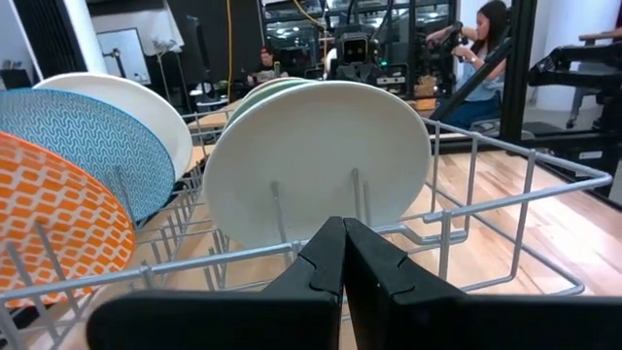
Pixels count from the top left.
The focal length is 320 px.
**Tell me how far into the scene the blue patterned plate at (97, 146) sits, measured from the camera. Measure in meters. Leave out the unit.**
0.404

**Is the spot at (387, 253) nearer to the point the photo was taken from than the spot at (130, 132)?**
Yes

**Next, the distance between the spot at (130, 132) and the blue patterned plate at (97, 146). Measure in meters. Leave out the unit.**
0.050

**Figure out the depth difference between the spot at (510, 164) and the closer spot at (585, 272)
Measure in meters. Leave out the unit.**
0.298

**If I'm looking through this camera, how far away is the spot at (550, 21) (meters)? Leave out the unit.**
3.645

**Where along the depth axis is the spot at (63, 303), counting from the camera (meters)? Leave out the unit.**
0.347

**Checking: how far is the spot at (387, 253) from the spot at (585, 272) (meters)? Leave out the unit.**
0.411

**Estimate the real-world distance between the spot at (63, 303) and the spot at (597, 283). Measure in meters. Leave out the unit.**
0.586

